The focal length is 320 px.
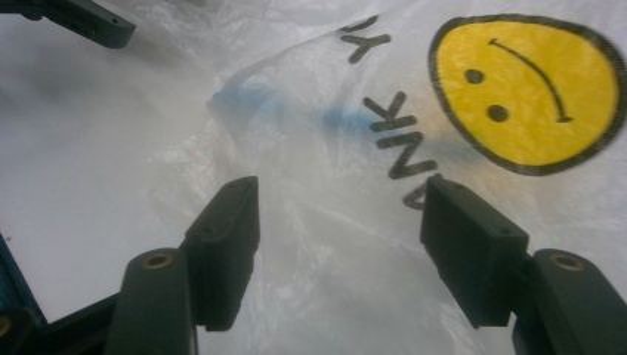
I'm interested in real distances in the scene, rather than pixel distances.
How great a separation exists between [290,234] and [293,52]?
15.2 centimetres

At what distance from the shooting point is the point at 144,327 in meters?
0.048

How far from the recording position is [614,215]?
0.599ft

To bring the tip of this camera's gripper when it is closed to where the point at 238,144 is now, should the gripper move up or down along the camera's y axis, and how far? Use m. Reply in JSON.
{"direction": "up", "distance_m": 0.028}

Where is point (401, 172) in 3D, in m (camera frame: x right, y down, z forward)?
(0.054, -0.003, 0.197)

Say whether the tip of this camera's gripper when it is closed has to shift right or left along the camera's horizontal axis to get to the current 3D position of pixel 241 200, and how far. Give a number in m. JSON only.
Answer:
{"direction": "left", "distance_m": 0.028}

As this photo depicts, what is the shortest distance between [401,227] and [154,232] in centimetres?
13.9

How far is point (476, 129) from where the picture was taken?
0.213m

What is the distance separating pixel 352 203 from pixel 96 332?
14.2 centimetres

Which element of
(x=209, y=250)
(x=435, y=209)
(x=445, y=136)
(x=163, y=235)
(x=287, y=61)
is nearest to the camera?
(x=209, y=250)

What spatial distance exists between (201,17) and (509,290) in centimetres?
30.6

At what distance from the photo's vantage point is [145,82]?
0.244 meters

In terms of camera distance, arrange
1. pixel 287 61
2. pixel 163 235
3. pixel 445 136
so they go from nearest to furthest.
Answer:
pixel 163 235 < pixel 445 136 < pixel 287 61

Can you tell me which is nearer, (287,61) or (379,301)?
(379,301)

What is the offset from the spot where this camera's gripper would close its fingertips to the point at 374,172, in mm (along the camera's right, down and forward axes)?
(29, -10, 84)

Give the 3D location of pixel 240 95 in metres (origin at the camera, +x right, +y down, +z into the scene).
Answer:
(-0.053, -0.060, 0.234)

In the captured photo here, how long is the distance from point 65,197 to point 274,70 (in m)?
0.162

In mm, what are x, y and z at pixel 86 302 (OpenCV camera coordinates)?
(-116, 64, 163)

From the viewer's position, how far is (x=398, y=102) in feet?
0.740

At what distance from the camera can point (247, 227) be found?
3.48 inches

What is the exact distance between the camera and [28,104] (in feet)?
0.766

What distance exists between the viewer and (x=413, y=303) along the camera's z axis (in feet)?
0.508

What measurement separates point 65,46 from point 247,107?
175 mm

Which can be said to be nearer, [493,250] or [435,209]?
[493,250]

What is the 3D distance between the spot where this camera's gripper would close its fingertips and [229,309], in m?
0.054

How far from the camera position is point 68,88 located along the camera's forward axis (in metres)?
0.242

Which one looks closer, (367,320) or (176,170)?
(367,320)
